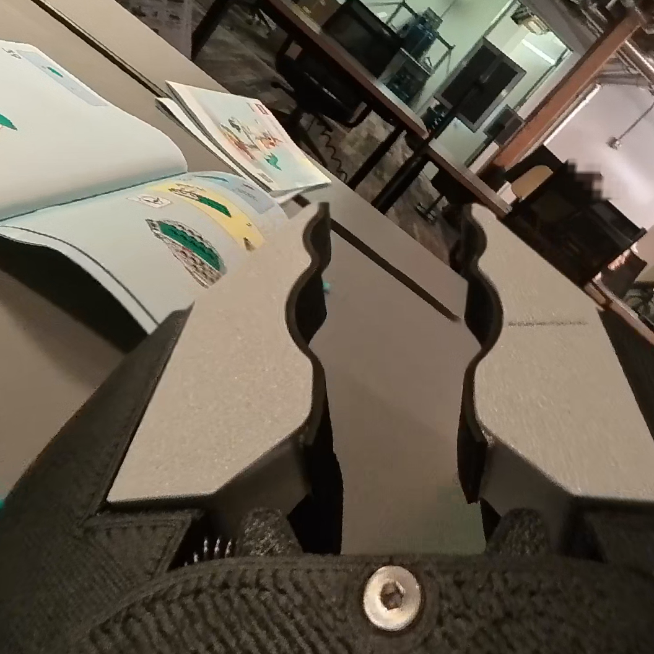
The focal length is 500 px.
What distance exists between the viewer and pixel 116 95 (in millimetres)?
362

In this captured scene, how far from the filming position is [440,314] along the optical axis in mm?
475

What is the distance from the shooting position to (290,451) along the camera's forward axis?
0.243 feet

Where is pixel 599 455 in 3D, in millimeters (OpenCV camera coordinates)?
(38, 17, 67)

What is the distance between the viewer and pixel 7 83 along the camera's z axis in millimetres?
278

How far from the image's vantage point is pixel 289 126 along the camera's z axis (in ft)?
9.353

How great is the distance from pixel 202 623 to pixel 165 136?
1.096 feet

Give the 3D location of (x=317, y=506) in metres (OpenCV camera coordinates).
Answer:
(-0.001, 0.068, 0.212)

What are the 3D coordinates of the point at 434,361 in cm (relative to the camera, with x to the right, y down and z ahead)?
(8.7, 2.5, 38.9)

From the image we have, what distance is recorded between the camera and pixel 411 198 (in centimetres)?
473.2

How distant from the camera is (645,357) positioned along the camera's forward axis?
7.8cm

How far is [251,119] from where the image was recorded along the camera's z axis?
50.4 centimetres

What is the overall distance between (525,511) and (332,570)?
2.4 cm

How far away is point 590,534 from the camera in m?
0.061
